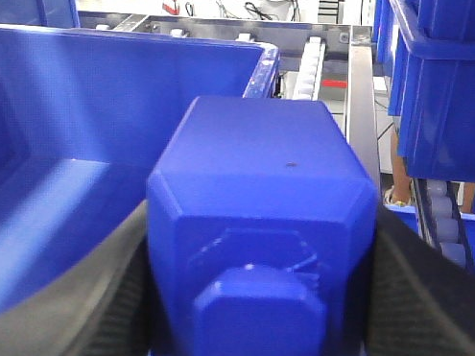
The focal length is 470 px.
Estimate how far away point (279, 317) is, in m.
0.078
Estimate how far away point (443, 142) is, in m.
0.525
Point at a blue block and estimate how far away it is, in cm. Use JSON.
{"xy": [261, 225], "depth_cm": 8.0}
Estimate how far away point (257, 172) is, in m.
0.092
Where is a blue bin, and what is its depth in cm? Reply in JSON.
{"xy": [35, 137], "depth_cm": 59.2}
